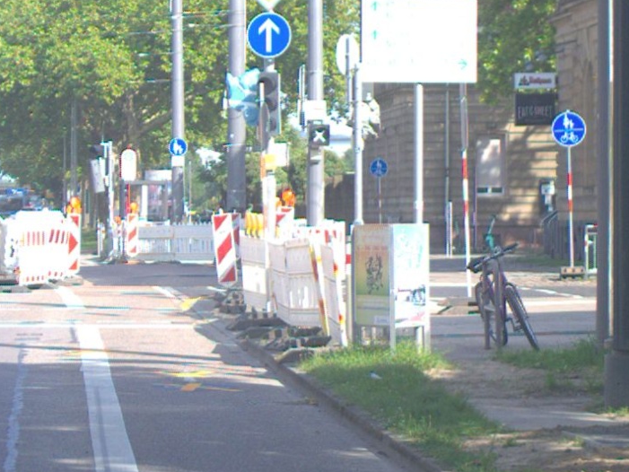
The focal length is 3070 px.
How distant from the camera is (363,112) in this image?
55.5 meters

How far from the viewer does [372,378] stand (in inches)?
984

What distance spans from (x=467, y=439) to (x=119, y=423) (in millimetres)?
3693

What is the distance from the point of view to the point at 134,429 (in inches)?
839

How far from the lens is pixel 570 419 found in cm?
2113

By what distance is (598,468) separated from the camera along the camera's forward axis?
17.0 metres

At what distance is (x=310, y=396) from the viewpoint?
82.4ft

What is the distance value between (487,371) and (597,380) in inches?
71.5

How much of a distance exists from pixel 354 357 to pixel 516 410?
15.3 feet

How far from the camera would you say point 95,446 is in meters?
19.7

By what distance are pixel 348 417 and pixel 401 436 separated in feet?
8.61

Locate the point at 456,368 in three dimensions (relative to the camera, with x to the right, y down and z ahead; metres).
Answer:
(1.20, 1.12, 26.25)

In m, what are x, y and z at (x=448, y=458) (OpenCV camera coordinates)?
(0.79, 1.31, 18.30)

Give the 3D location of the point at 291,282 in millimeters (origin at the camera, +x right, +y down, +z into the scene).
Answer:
(-299, 596, 39976)

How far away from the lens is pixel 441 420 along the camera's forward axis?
20267mm

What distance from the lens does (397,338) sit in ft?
89.1
